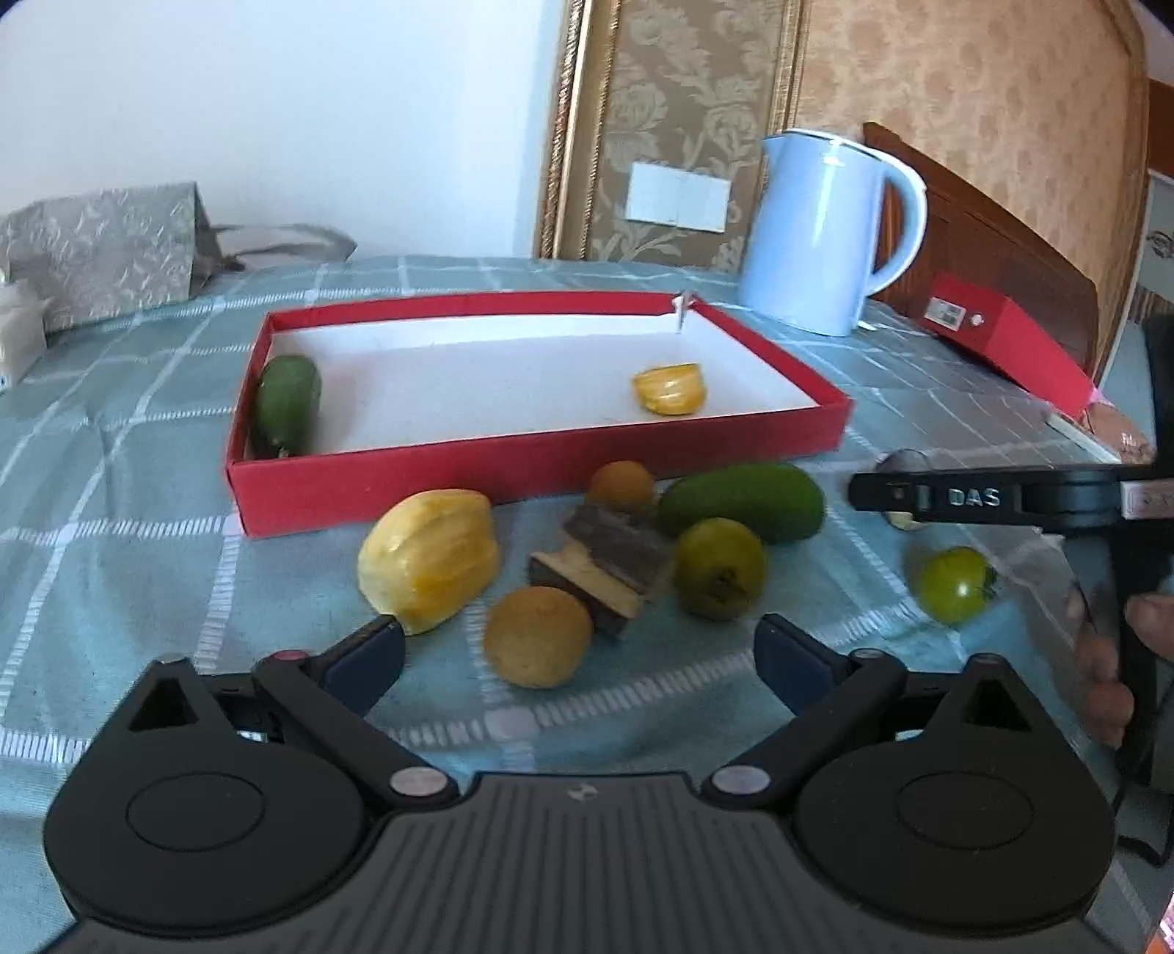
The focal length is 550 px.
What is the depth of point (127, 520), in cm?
17.6
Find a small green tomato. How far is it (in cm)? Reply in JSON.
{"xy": [954, 584], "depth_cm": 18.1}
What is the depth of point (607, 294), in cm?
39.9
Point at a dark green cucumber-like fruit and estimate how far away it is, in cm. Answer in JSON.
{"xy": [288, 402], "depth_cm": 21.3}
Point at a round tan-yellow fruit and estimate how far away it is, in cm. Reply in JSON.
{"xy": [538, 635], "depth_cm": 14.6}
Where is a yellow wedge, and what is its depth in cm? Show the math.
Pixel: (670, 390)
Opposite edges: (635, 395), (706, 387)
Span in the image = sqrt((706 - 635)**2 + (395 - 387)**2) = 71 px
True span ~ 4.1 cm
Depth = focal length * true span / span in the image = 550 * 4.1 / 71 = 31.8 cm
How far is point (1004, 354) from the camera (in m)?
0.59
